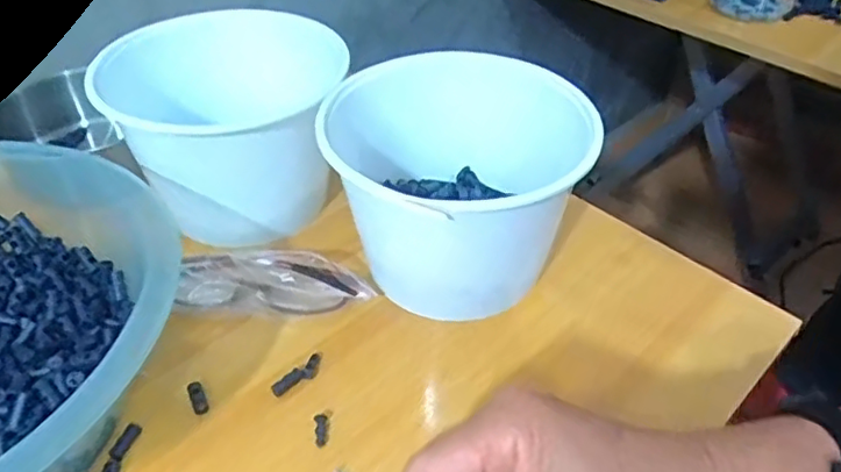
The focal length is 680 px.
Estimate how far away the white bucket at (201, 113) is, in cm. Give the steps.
Opposite edges: (85, 73), (347, 73)
Actual size ≈ 18.7 cm
Size in pixels = 347 − 85 = 262 px
Depth = focal length × actual size ÷ size in pixels = 680 × 18.7 ÷ 262 = 48.5 cm
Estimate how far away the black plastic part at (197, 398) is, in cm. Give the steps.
Opposite edges: (193, 382), (203, 414)
Actual size ≈ 1.9 cm
Size in pixels = √((203 − 193)² + (414 − 382)²) = 34 px
Depth = focal length × actual size ÷ size in pixels = 680 × 1.9 ÷ 34 = 38.0 cm
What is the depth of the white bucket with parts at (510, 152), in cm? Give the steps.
Opposite edges: (314, 138), (603, 138)
Actual size ≈ 18.6 cm
Size in pixels = 603 − 314 = 289 px
Depth = focal length × actual size ÷ size in pixels = 680 × 18.6 ÷ 289 = 43.8 cm
